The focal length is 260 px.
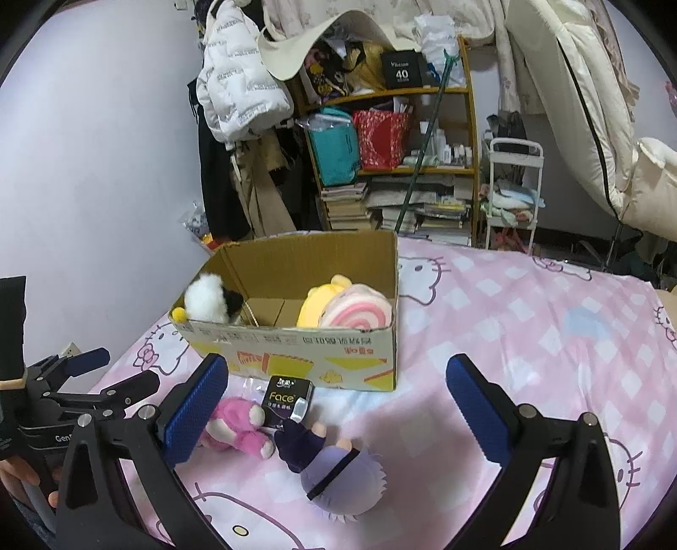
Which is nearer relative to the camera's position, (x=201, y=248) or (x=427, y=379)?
(x=427, y=379)

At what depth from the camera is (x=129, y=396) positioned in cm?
12.4

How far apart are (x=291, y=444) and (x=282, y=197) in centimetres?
112.2

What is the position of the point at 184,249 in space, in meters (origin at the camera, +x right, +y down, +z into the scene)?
(-0.773, -0.157, 1.153)

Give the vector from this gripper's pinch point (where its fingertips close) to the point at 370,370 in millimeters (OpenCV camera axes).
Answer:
(30, 46, 102)

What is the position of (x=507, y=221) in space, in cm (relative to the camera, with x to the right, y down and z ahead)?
(57.7, -19.9, 73.0)

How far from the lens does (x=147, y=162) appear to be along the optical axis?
876mm

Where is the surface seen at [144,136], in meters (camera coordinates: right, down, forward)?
(-0.891, -0.670, 0.819)

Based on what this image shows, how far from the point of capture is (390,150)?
91.8cm

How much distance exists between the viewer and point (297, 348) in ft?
0.73

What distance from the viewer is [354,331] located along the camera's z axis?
19.4cm

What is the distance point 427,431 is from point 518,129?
0.85 meters

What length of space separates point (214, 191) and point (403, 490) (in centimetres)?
117.1

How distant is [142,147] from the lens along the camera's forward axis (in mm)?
831

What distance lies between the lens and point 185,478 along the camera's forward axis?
0.632 feet

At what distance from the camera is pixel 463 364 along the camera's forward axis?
90 millimetres

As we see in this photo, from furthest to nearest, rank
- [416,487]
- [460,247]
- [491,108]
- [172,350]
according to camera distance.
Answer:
1. [491,108]
2. [460,247]
3. [172,350]
4. [416,487]

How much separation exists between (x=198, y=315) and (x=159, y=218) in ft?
3.58

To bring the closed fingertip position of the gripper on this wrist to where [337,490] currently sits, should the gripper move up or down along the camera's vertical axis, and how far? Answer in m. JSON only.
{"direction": "down", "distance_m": 0.126}

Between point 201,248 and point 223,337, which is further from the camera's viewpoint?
point 201,248

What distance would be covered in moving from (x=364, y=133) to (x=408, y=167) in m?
0.22

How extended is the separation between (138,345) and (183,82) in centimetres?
131.0

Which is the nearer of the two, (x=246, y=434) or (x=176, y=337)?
(x=246, y=434)

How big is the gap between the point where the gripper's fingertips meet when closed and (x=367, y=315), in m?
0.10

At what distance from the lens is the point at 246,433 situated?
0.690ft

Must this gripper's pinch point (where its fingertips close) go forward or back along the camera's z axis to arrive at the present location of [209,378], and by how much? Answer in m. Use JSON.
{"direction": "back", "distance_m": 0.045}

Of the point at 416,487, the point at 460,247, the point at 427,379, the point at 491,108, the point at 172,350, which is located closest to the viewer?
the point at 416,487
